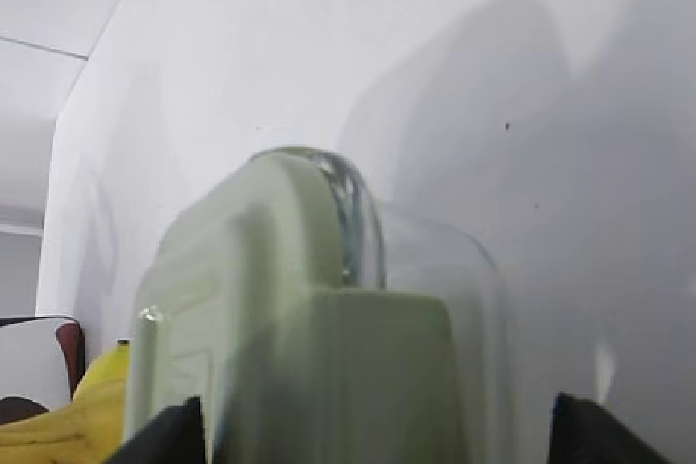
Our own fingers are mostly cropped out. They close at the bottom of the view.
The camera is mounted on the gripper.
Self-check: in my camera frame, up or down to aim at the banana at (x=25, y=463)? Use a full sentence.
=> Pointing the TCP at the banana at (x=25, y=463) means moving it in the image down.
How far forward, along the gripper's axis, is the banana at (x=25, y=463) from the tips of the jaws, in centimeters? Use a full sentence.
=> Looking down the gripper's axis, the fingertips are behind the banana at (x=25, y=463) by 11.5 cm.
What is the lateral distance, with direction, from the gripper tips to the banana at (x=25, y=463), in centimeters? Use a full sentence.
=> Laterally, the banana at (x=25, y=463) lies away from the gripper tips by 11.9 cm left.
